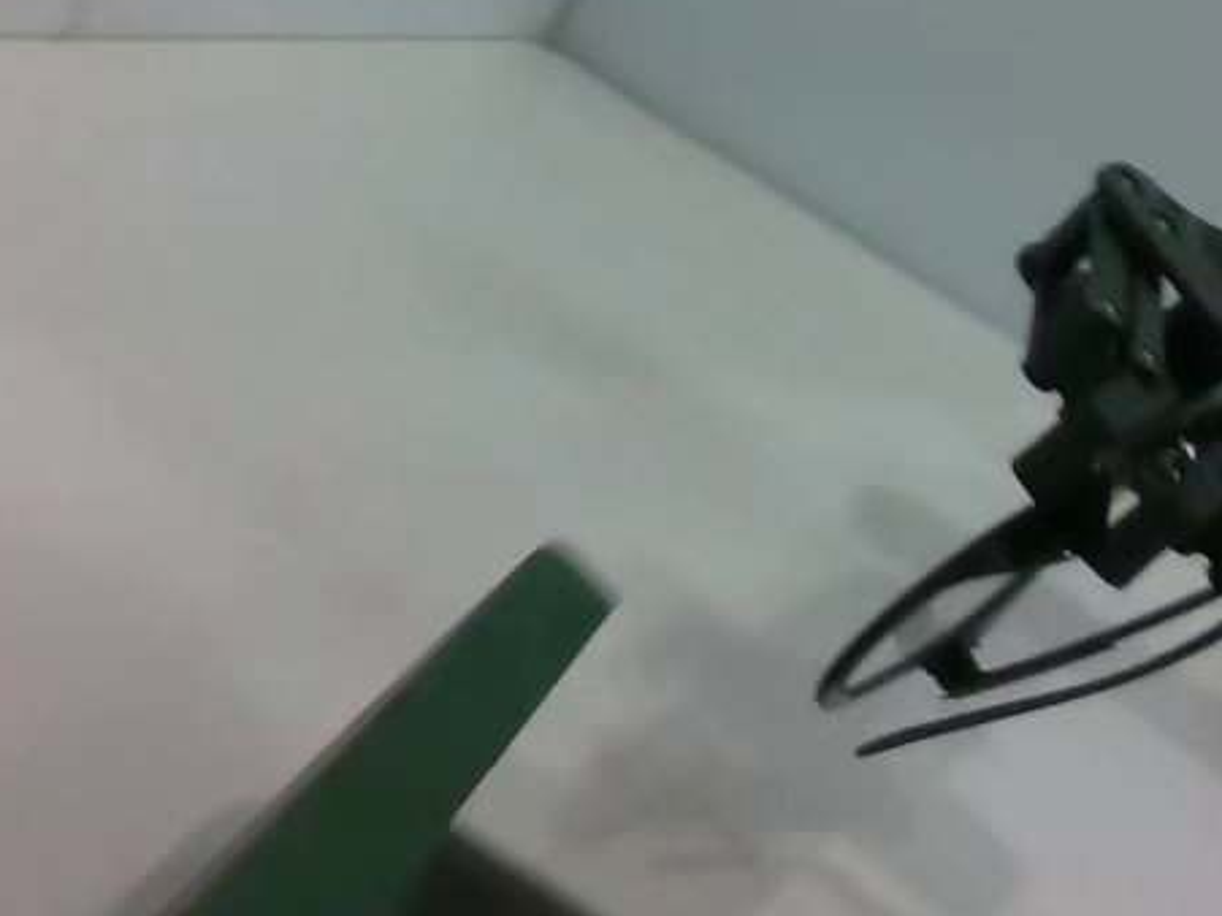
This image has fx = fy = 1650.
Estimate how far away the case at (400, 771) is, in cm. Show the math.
Physical size ≈ 1.8 cm
Edge pixels: (352, 721), (450, 822)
Apparent size = √((450 − 352)² + (822 − 721)²) = 141 px
Distance from the camera = focal length × physical size / apparent size = 1650 × 1.8 / 141 = 21.1 cm
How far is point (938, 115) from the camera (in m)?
0.869
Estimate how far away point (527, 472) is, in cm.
47.9
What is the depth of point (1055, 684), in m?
0.525
